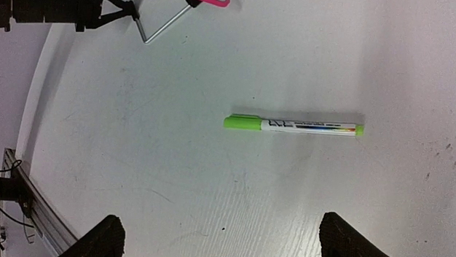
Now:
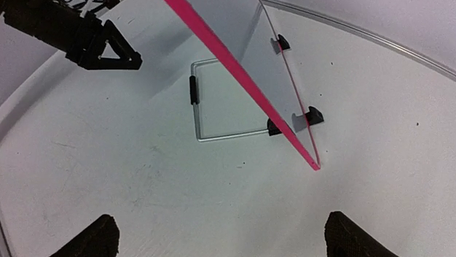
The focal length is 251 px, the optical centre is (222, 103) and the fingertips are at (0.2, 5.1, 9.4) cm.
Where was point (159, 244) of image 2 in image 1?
[148, 137]
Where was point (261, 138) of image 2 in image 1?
[189, 13]
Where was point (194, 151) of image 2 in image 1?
[148, 53]
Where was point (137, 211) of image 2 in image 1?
[127, 122]
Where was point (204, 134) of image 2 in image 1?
[148, 36]
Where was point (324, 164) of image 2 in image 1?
[247, 2]
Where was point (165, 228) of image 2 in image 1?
[149, 121]
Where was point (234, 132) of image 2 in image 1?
[169, 20]
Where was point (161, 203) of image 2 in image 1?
[140, 105]
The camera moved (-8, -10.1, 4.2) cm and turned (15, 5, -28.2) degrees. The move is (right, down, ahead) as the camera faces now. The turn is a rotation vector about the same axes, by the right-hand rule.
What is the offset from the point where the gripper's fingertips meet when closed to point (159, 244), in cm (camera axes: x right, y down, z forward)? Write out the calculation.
Match in image 1: (148, 137)
Lens distortion: too large to triangulate
Estimated depth ≈ 26.2 cm
Right of the camera ≈ -7.5 cm
Down from the camera ≈ 16.8 cm
From the fingertips = (right, down, depth) - fingertips = (-7.5, 16.8, 26.2) - (0.2, 5.1, 9.4) = (-7.7, 11.7, 16.8) cm
Between the fingers? no
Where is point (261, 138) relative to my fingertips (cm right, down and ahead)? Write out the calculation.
Match in image 1: (189, 13)
Lens distortion: too large to triangulate
Estimated depth ≈ 32.7 cm
Right of the camera ≈ 5.3 cm
Down from the camera ≈ 4.6 cm
From the fingertips = (right, down, depth) - fingertips = (5.3, 4.6, 32.7) - (0.2, 5.1, 9.4) = (5.1, -0.5, 23.3) cm
Between the fingers? no
